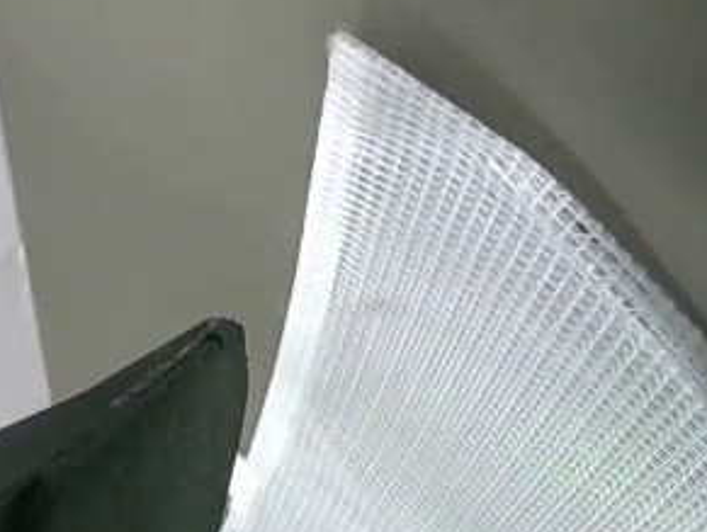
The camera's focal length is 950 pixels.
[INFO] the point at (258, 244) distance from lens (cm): 22.2
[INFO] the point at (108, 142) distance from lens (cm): 24.7
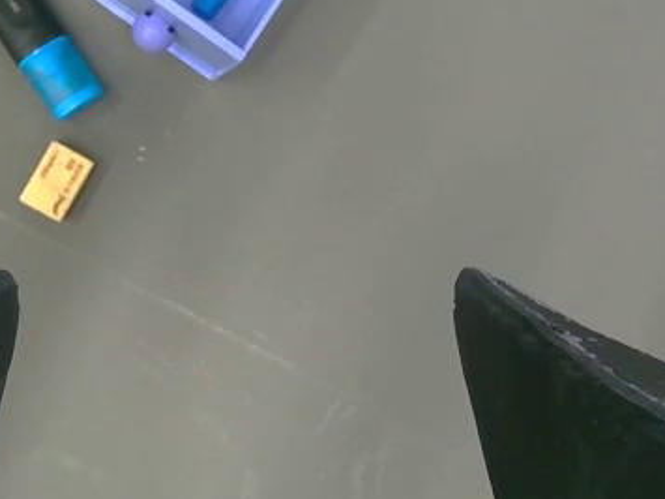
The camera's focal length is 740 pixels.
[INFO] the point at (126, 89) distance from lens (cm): 34.7
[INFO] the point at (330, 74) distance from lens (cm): 37.4
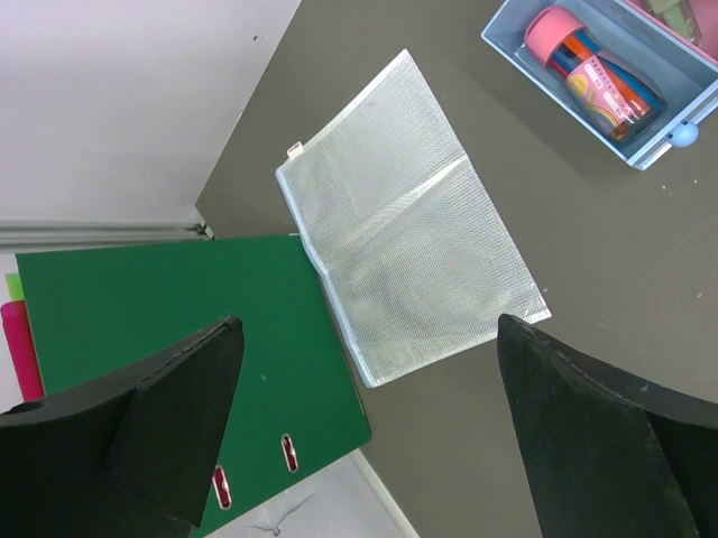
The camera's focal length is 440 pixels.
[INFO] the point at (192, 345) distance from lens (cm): 11.4
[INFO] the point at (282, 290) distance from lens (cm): 53.6
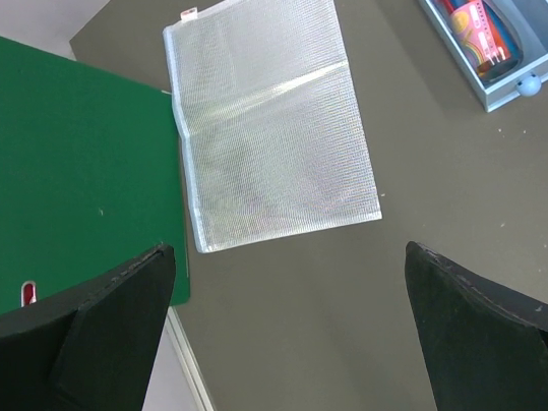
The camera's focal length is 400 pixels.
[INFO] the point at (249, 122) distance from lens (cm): 50.4
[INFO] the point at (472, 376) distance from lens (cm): 9.2
